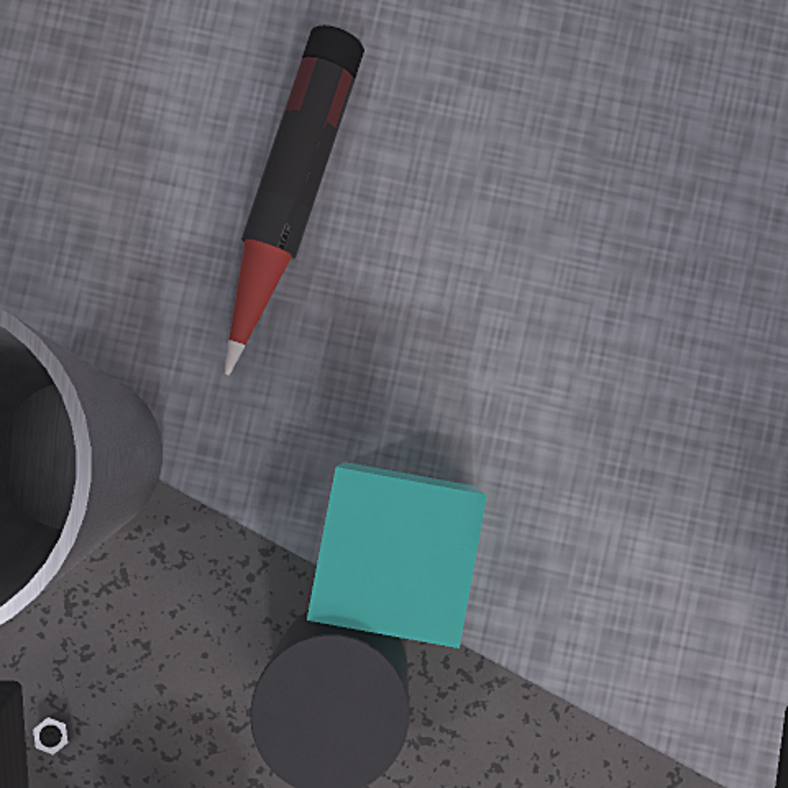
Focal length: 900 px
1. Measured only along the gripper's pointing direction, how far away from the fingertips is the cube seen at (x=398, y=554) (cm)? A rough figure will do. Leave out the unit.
12
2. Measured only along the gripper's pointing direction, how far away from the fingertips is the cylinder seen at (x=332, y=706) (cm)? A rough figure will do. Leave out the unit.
10
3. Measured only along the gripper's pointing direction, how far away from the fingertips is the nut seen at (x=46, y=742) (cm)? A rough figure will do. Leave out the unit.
14
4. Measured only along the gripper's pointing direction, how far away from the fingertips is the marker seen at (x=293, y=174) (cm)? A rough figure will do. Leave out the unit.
17
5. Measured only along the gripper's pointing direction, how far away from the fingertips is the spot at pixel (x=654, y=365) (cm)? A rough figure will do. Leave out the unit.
17
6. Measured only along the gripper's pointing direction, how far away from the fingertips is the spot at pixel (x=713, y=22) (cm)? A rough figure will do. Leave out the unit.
20
